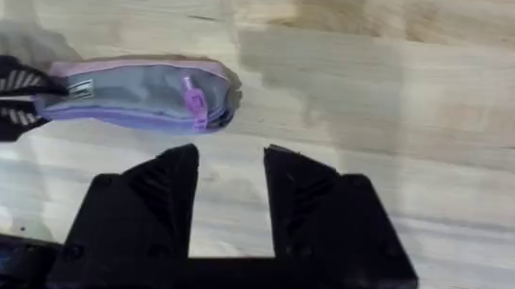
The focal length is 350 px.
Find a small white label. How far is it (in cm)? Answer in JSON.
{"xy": [80, 91], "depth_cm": 37.2}
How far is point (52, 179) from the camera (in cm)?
51.3
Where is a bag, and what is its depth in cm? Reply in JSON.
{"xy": [163, 94], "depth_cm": 35.1}
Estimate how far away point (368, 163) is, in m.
0.429
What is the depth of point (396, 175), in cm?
43.0
